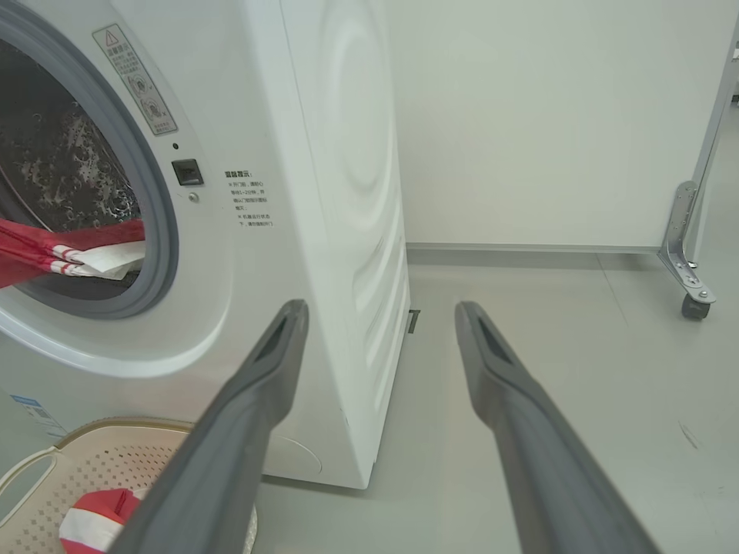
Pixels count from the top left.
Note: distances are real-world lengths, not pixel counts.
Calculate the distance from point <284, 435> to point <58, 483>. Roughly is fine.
31 centimeters.
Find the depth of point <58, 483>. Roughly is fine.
45 centimeters.
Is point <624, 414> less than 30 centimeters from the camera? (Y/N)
N.
